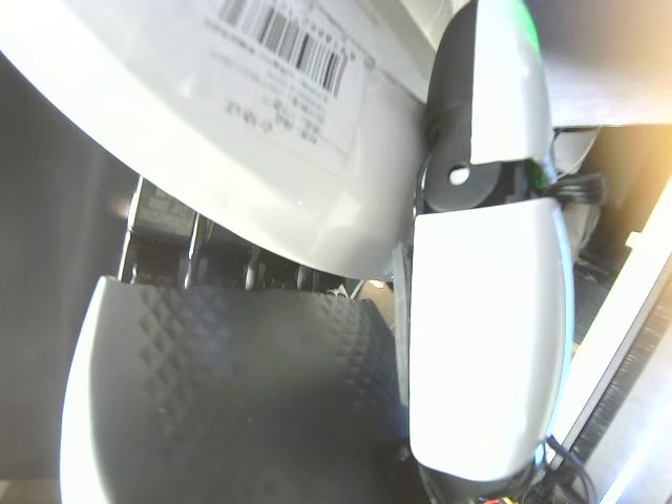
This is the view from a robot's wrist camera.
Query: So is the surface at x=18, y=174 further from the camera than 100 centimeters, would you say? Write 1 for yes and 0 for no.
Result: 0
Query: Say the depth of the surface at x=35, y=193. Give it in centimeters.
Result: 61.8 centimeters
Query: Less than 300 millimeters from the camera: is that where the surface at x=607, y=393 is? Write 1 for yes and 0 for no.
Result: 0
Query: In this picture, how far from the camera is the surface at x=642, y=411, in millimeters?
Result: 347 millimeters
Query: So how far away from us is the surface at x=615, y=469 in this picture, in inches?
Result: 14.0 inches
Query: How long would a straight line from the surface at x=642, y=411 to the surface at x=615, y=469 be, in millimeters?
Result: 69 millimeters
